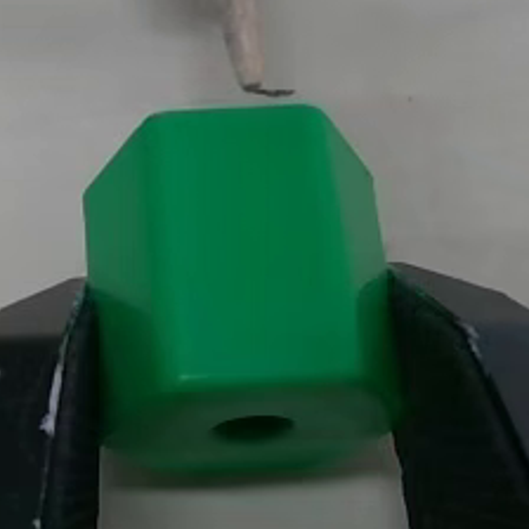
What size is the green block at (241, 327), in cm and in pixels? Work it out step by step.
Actual size ≈ 3.5 cm
Edges: (225, 110), (253, 468)
Apparent size = √((253 − 225)² + (468 − 110)²) = 359 px
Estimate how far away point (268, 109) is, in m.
0.090
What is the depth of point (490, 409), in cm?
6.7
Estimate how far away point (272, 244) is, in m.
0.083
